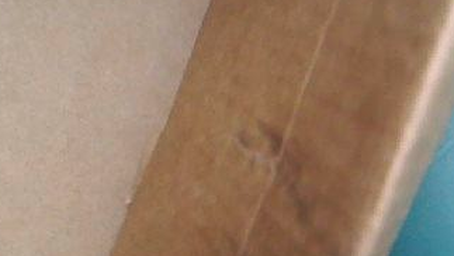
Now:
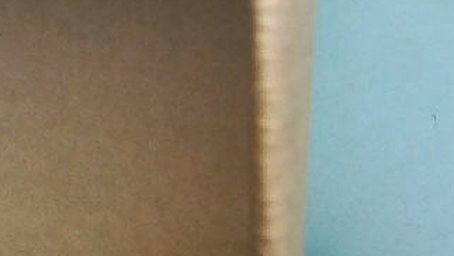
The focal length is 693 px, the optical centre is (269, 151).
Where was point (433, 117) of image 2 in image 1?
out of view
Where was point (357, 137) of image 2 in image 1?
out of view
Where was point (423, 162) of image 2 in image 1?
out of view
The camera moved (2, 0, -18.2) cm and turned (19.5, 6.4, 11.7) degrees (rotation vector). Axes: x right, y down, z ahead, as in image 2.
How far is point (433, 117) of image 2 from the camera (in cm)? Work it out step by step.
In image 1: out of view, so can't triangulate
Depth by eye ≈ 39.5 cm
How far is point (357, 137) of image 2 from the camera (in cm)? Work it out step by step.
In image 1: out of view, so can't triangulate
Depth by eye ≈ 39.5 cm
